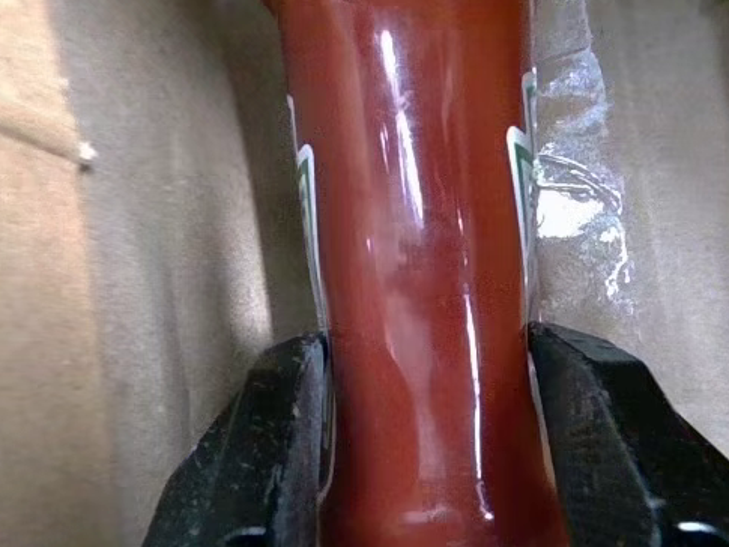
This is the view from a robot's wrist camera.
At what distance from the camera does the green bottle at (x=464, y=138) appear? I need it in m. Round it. no green bottle in view
